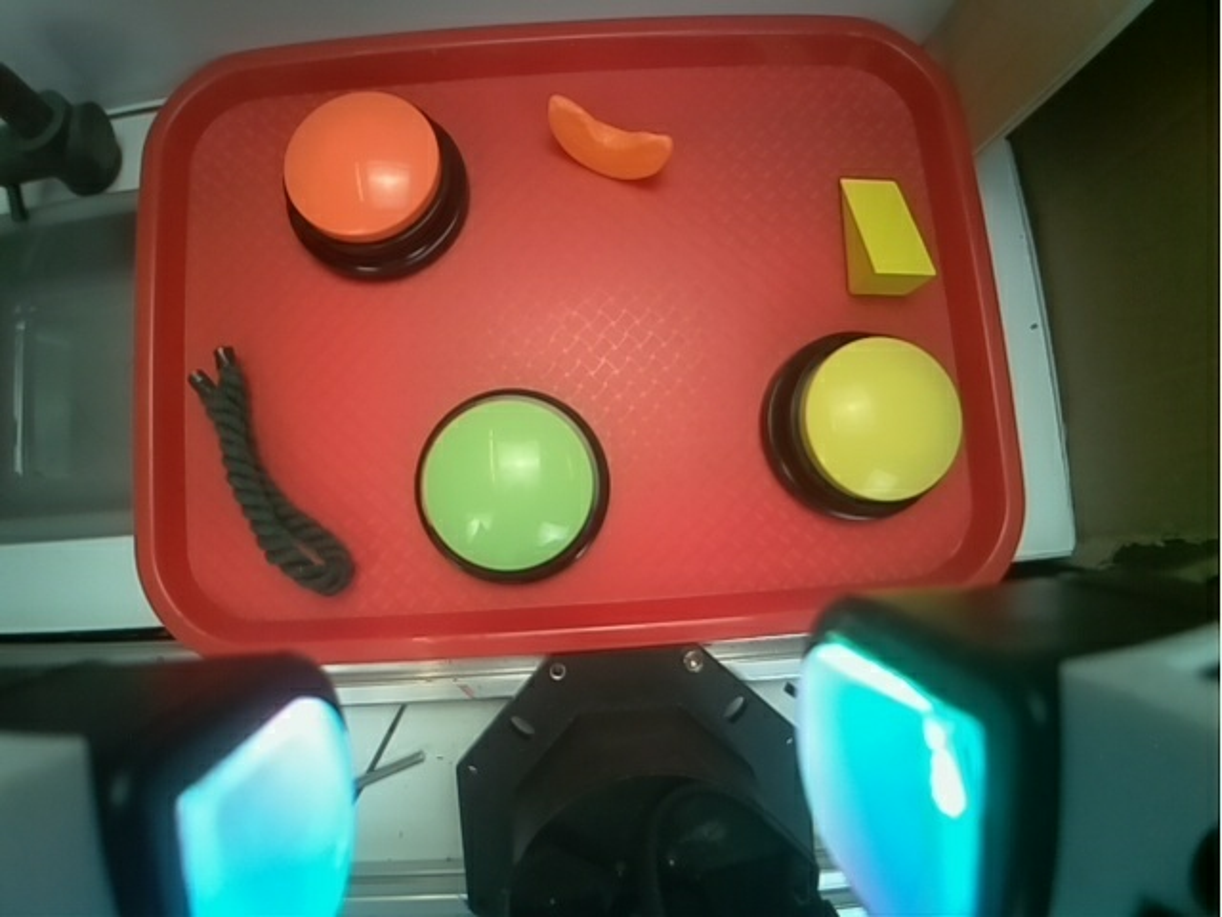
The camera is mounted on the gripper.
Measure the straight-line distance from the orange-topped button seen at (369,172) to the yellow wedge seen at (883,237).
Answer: 232 millimeters
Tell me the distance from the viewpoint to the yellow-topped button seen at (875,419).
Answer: 261 millimeters
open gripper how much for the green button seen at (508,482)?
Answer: 79 millimeters
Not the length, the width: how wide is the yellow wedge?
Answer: 36 millimeters
